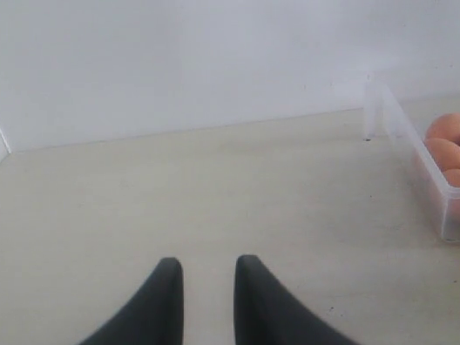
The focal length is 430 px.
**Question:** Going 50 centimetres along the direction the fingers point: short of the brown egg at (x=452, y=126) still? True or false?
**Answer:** false

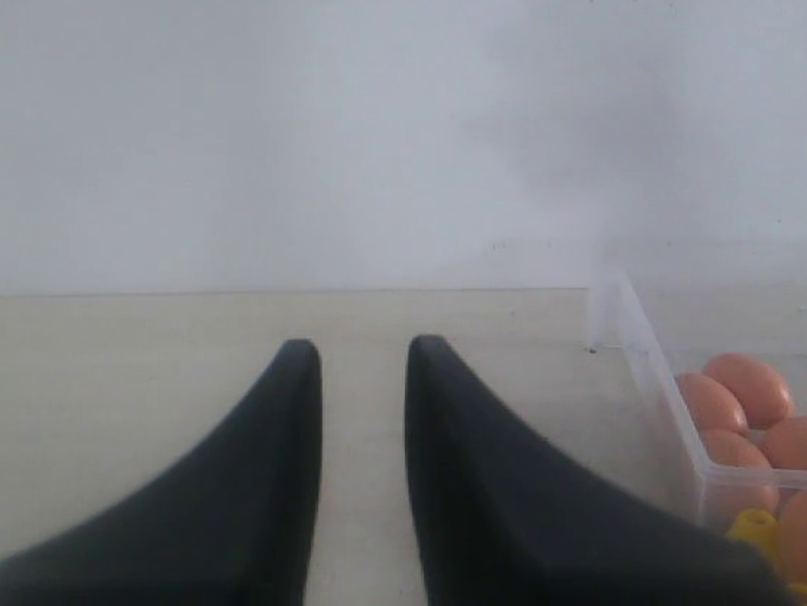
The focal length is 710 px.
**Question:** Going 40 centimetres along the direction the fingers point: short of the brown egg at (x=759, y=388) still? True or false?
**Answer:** false

